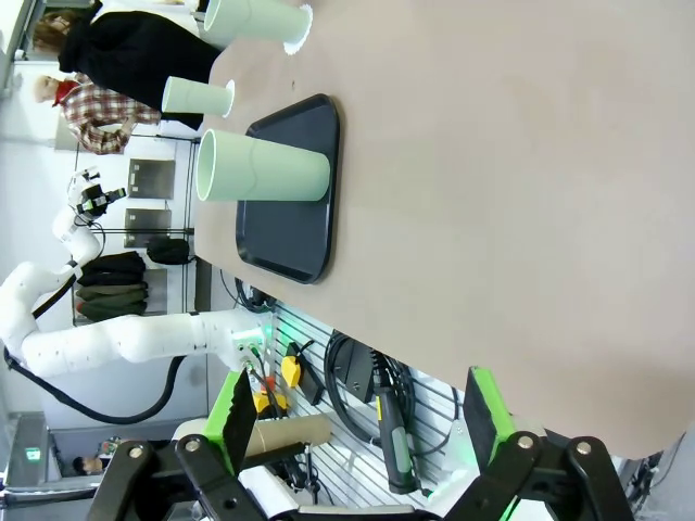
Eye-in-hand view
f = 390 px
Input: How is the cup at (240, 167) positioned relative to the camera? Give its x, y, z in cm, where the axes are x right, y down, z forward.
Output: (-12.3, -11.6, 42.1)
